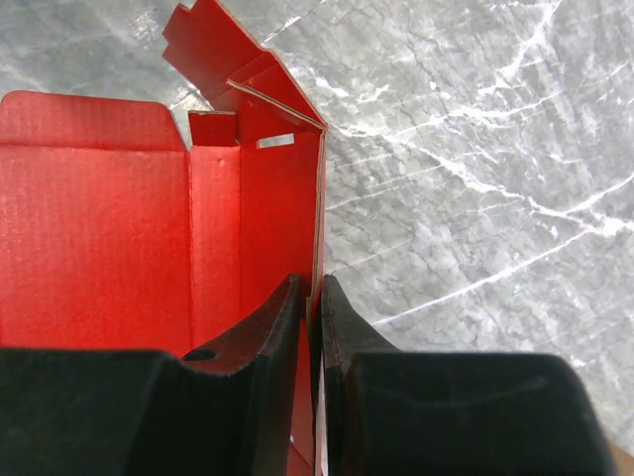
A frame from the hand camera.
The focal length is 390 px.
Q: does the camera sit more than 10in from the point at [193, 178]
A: No.
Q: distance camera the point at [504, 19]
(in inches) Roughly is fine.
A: Roughly 9in.
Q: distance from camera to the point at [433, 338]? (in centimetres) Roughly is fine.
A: 24cm.
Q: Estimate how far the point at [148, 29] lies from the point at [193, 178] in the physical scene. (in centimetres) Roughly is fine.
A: Somewhere around 7cm.
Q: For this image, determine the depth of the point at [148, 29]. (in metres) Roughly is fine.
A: Somewhere near 0.17m.
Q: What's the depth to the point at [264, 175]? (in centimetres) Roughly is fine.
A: The camera is 16cm from the point at [264, 175].
